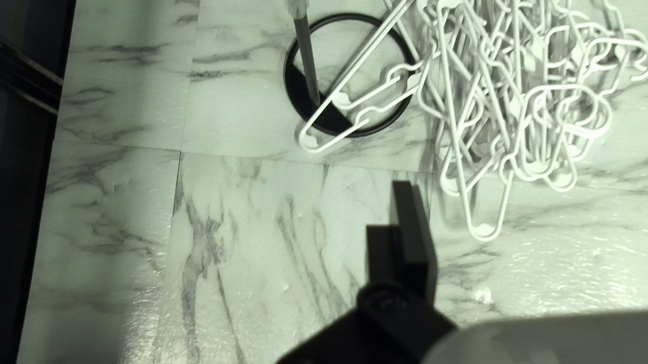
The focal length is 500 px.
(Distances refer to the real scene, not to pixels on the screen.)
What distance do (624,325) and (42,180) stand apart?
2.322ft

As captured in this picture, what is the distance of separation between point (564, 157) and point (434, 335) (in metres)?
0.58

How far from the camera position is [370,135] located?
63.2 cm

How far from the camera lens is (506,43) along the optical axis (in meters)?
0.64

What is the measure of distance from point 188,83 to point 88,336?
1.060 ft

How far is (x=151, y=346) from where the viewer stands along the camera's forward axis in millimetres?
598

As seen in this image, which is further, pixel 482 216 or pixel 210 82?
pixel 210 82

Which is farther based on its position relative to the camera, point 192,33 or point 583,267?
point 192,33

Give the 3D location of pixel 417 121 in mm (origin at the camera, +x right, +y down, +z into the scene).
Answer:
(114, -74, 633)

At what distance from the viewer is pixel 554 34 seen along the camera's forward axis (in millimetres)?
636

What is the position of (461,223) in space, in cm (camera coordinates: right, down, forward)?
(16.4, 4.9, 60.7)

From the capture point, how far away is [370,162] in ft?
2.06

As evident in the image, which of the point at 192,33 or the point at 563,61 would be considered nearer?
the point at 563,61

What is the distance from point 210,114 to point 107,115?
0.13m

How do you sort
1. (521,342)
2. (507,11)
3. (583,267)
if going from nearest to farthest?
1. (521,342)
2. (583,267)
3. (507,11)

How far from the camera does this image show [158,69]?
66.1 cm

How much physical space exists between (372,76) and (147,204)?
315 mm

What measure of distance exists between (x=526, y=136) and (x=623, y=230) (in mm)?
158

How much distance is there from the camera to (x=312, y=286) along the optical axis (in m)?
0.60

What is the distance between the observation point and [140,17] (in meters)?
0.68

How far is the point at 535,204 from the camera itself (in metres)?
0.60

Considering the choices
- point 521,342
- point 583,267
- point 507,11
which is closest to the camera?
point 521,342

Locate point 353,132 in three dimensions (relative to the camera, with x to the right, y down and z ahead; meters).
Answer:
(0.036, -0.059, 0.631)
